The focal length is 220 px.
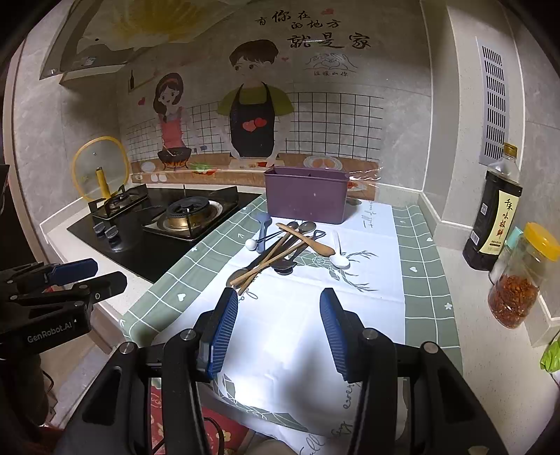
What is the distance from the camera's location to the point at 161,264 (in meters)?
0.37

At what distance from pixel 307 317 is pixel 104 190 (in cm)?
99.1

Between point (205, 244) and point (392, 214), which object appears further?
point (392, 214)

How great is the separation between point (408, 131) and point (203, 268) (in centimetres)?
61.0

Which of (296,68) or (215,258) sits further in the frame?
(296,68)

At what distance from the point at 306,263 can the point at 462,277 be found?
1.041 ft

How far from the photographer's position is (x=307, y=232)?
1.488 feet

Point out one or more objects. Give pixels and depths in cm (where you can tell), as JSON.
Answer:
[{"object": "utensils", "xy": [283, 245], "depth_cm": 41.2}, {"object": "blue spoon", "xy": [264, 223], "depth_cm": 47.9}, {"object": "soy sauce bottle", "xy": [495, 213]}]

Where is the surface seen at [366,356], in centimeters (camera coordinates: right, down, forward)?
(3.1, 4.3, 6.5)

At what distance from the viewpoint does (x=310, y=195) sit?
462mm

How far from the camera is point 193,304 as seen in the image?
0.29m

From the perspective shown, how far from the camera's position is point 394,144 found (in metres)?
0.50

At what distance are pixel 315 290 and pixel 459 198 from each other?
1.203ft

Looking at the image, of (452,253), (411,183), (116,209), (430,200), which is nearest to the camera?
(452,253)

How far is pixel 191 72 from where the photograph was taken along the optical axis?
57.2 cm

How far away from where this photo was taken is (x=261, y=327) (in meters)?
0.26

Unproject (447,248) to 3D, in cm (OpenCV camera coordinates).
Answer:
(38.4, 2.4, 38.1)

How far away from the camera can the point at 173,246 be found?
1.365 ft
